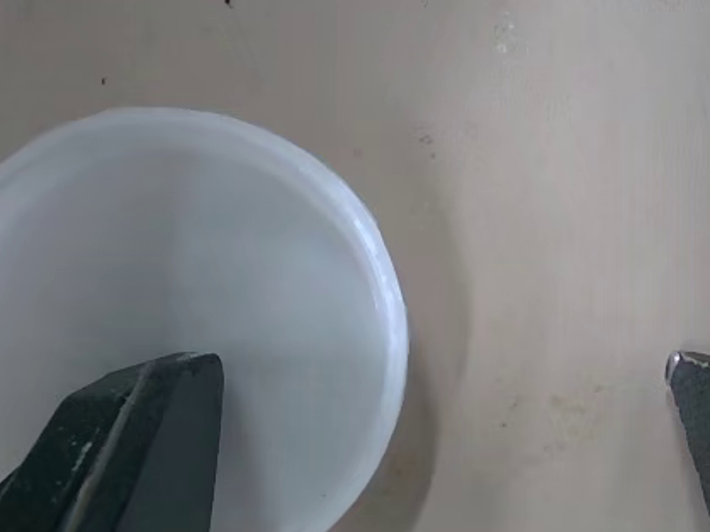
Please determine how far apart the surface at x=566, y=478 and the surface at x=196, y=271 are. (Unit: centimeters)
6.3

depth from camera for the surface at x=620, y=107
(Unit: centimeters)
10.6

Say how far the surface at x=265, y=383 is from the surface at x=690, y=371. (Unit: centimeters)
6.2

